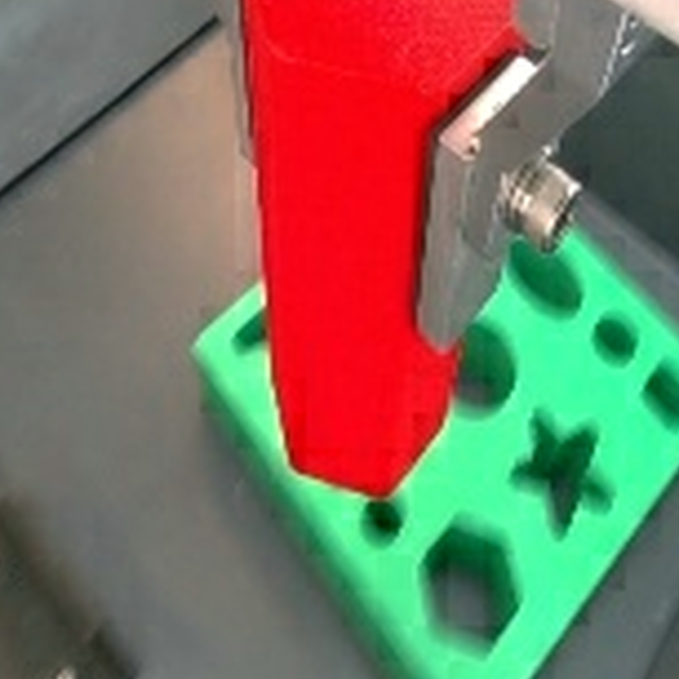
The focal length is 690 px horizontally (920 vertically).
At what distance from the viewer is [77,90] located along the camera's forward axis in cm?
55.0

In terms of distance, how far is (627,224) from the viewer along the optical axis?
0.526 meters

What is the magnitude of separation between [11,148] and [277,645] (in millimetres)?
349

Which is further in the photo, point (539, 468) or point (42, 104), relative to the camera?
point (42, 104)

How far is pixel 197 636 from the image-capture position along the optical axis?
39.2cm

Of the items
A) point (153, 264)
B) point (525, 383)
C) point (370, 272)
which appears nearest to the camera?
point (370, 272)

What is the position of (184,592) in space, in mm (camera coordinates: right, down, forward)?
(-91, 111, 402)

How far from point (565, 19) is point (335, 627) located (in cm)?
34.1

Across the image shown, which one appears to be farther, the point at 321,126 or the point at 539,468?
the point at 539,468

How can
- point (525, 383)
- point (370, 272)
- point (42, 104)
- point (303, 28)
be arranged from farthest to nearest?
point (42, 104)
point (525, 383)
point (370, 272)
point (303, 28)

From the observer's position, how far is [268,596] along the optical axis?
0.403 metres

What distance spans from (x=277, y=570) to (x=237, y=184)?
0.770 feet

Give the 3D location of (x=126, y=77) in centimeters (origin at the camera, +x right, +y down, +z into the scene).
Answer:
(-17.7, -16.3, 57.0)

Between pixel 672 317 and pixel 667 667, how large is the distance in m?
0.195

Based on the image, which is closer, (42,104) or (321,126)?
(321,126)

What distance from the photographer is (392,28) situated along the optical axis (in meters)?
0.116

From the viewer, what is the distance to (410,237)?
0.128 meters

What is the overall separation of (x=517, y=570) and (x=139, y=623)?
0.212 m

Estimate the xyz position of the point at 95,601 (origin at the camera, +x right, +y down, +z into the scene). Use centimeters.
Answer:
(-14.2, 11.4, 39.9)

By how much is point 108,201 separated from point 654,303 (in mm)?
408

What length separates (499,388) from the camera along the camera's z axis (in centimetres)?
44.4

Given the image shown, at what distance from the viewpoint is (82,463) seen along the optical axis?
0.434m

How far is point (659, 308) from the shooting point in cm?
49.7
